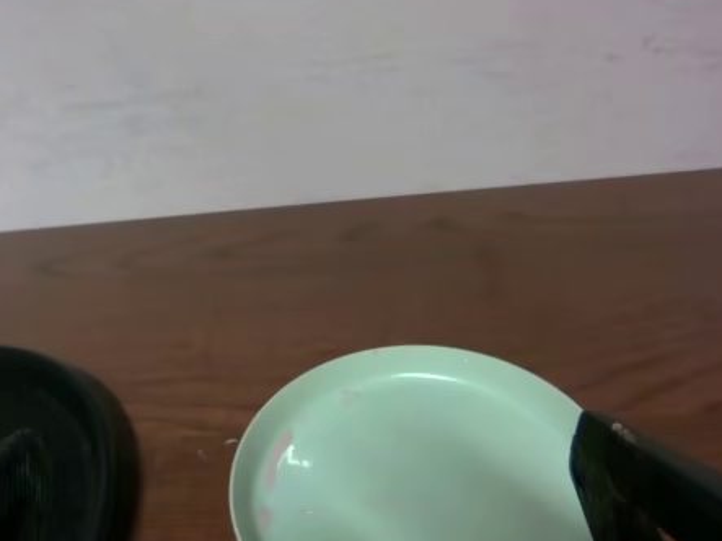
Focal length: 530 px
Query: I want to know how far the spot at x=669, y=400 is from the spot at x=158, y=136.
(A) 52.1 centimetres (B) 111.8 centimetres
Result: A
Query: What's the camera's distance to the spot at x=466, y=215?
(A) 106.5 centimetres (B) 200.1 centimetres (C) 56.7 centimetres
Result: C
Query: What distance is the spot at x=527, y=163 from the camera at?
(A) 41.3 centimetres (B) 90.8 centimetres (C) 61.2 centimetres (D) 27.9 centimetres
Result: C
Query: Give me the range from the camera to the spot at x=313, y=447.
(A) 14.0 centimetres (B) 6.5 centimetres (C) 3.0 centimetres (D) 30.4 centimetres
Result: D
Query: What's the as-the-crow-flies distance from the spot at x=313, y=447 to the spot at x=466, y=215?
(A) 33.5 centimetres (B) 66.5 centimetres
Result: A
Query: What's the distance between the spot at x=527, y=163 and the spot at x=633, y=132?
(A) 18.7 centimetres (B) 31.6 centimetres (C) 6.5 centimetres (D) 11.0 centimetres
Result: D
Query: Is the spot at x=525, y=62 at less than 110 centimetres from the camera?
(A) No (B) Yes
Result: B
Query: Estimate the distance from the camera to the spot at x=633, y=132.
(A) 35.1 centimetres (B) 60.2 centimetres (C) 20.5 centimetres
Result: B
